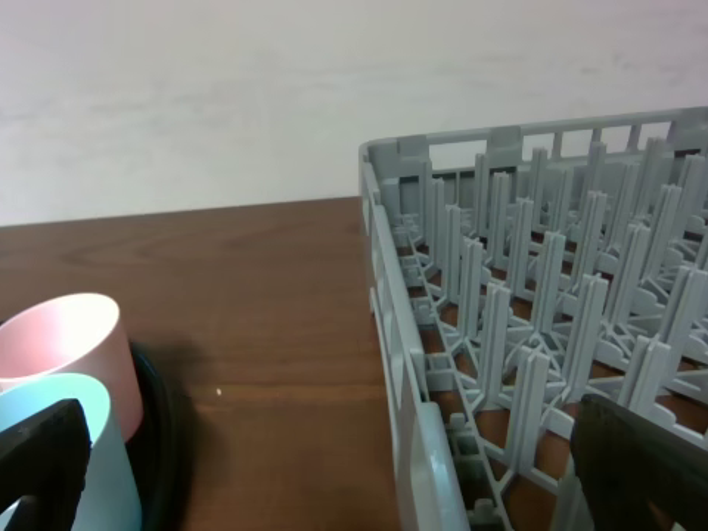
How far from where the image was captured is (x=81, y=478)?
0.090m

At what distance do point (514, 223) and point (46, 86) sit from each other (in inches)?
21.44

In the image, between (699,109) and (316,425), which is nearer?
(316,425)

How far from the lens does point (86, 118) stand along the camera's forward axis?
561 mm

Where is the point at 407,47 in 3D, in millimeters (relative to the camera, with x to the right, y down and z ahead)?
(58, -239, 527)

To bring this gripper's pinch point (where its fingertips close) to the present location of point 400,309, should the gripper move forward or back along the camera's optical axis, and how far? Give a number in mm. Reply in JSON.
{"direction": "forward", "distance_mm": 144}

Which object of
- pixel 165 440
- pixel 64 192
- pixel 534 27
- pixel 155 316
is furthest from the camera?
pixel 64 192

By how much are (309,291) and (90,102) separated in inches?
14.45

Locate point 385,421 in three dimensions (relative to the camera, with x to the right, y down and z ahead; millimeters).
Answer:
(20, 99, 307)

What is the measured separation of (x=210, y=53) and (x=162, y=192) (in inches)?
7.37

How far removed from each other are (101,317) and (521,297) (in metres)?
0.308

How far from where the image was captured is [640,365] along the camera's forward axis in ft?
0.744

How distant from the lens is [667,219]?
36.3 centimetres

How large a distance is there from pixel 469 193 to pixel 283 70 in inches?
9.86

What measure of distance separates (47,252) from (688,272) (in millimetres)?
615

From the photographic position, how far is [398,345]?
0.232 m

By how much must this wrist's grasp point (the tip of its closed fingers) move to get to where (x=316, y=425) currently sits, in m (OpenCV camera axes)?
(-0.019, 0.069, 0.213)

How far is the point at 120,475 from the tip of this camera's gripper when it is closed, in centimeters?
17.0

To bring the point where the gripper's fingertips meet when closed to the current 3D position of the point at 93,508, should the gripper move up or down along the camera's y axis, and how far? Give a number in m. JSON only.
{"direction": "down", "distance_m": 0.071}

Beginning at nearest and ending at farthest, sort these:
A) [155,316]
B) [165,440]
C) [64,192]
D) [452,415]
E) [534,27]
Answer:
[165,440]
[452,415]
[155,316]
[534,27]
[64,192]

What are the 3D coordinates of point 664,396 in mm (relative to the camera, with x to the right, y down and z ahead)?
(190, 80, 302)

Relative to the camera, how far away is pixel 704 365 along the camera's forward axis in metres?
0.319

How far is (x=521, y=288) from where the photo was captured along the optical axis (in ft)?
1.269

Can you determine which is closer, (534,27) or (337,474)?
(337,474)

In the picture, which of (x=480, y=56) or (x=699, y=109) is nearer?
(x=699, y=109)

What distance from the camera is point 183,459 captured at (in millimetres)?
289

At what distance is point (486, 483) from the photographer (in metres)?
0.246
